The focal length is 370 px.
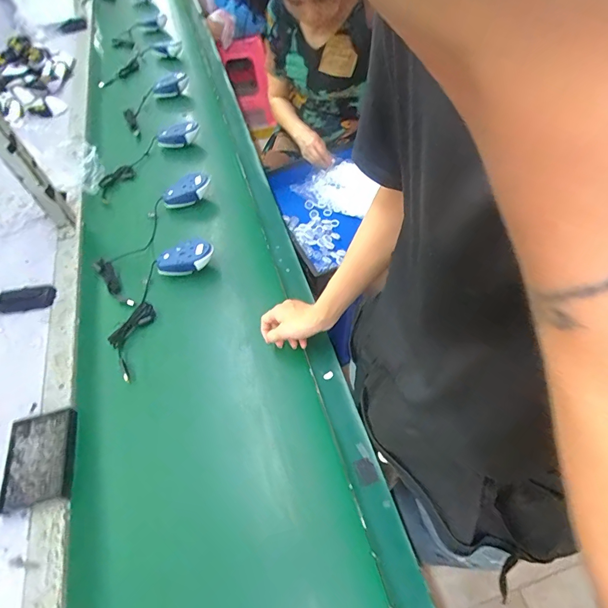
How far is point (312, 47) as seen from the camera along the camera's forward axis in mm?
1046

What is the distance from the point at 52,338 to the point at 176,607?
496 mm

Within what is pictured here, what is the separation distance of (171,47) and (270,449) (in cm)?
140.4

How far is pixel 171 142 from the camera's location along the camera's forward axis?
99.1 cm

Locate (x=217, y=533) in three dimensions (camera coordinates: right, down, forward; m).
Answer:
(-0.125, 0.332, 0.540)

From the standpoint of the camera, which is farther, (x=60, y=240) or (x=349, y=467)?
(x=60, y=240)

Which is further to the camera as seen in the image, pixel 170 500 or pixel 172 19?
pixel 172 19

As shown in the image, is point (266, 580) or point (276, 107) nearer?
point (266, 580)

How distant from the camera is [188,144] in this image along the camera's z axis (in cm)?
101.4

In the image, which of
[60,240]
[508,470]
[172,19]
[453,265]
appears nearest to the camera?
[453,265]

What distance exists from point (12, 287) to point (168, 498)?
540 millimetres

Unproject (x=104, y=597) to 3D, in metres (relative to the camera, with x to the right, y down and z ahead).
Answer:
(-0.256, 0.377, 0.481)

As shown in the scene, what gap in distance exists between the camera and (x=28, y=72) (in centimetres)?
124.5

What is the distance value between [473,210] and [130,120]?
3.952 feet

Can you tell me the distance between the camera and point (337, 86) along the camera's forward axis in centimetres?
109.7

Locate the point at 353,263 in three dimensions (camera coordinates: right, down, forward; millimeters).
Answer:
(72, -59, 543)

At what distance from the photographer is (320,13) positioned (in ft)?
2.981

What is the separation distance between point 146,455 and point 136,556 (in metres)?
0.135

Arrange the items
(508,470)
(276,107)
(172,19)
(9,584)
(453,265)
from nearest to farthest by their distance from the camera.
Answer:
1. (453,265)
2. (508,470)
3. (9,584)
4. (276,107)
5. (172,19)

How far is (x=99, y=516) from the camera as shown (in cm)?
53.7

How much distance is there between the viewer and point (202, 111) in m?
1.144

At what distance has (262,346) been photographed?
2.243ft

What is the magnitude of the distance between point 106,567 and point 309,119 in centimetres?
123.8
